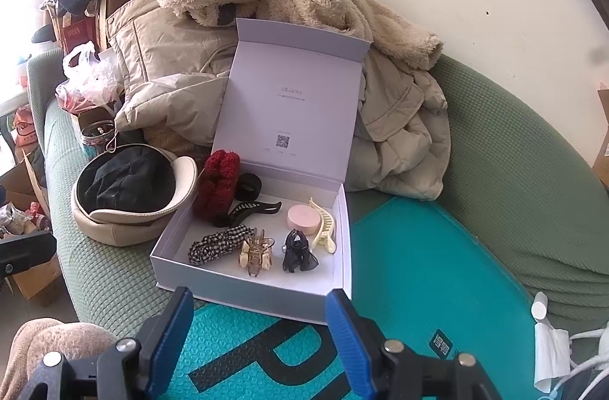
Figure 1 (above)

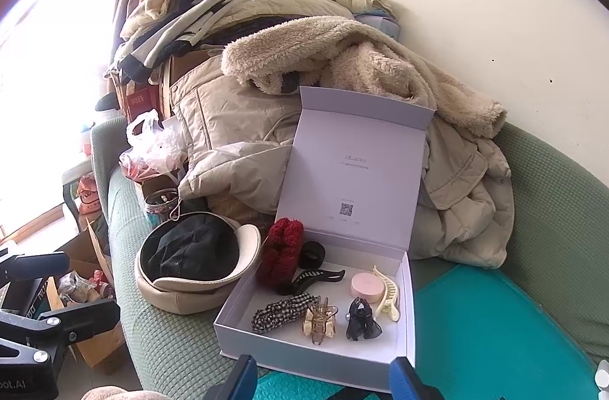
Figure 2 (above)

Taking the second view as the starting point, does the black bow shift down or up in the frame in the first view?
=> up
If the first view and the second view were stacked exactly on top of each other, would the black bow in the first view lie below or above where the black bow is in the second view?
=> above
